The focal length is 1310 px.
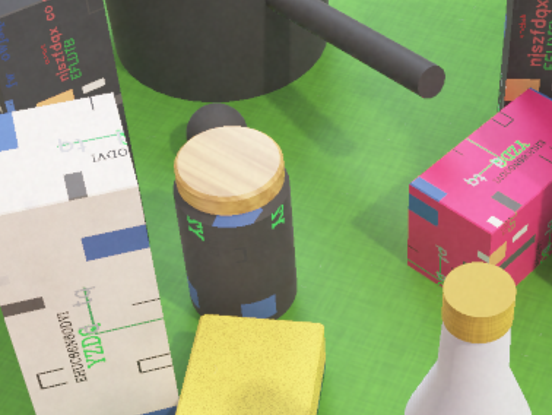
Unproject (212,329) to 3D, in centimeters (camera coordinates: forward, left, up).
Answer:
(77.7, 3.7, -7.2)

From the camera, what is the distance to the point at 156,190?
3.010 ft

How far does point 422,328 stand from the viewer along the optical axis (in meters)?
0.817

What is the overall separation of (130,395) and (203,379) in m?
0.043

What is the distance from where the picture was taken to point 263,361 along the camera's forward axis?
75.8 centimetres

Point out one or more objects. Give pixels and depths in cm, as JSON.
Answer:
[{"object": "jar", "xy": [235, 224], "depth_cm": 75.3}, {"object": "box", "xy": [495, 193], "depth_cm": 79.1}]

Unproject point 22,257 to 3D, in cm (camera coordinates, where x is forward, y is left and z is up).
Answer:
(64.3, 12.1, -2.4)

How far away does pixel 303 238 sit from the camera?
877 millimetres

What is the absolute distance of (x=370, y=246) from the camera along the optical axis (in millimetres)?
869

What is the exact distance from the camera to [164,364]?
0.724 m

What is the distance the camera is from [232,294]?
0.794 meters

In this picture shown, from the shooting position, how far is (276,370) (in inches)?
29.63
